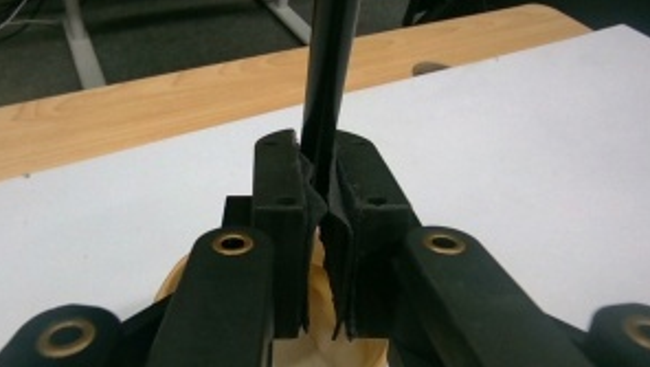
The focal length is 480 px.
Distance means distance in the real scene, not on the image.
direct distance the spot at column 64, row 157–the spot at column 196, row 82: 12.7 cm.
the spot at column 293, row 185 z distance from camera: 8.8 cm.
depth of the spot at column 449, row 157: 34.3 cm.
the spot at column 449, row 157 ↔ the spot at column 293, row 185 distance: 27.2 cm.
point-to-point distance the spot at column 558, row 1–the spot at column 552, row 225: 95.7 cm.
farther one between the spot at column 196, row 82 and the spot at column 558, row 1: The spot at column 558, row 1.
